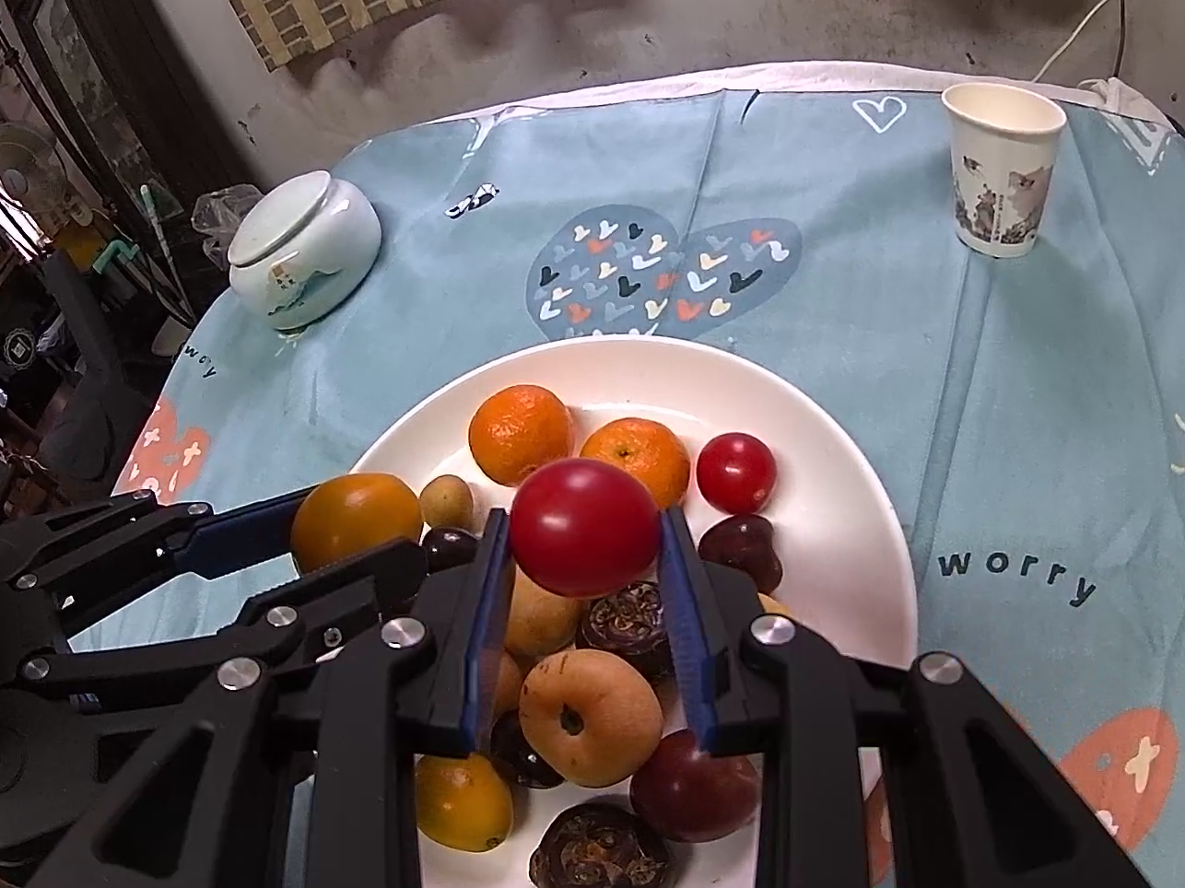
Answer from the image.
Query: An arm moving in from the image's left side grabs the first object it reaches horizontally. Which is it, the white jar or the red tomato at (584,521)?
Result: the white jar
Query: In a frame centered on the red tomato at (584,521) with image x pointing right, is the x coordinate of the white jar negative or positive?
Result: negative
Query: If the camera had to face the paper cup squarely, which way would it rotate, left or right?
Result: right
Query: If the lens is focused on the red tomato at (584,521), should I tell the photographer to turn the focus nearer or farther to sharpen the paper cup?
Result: farther
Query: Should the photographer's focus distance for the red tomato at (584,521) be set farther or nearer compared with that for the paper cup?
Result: nearer
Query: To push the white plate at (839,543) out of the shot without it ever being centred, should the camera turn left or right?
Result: left
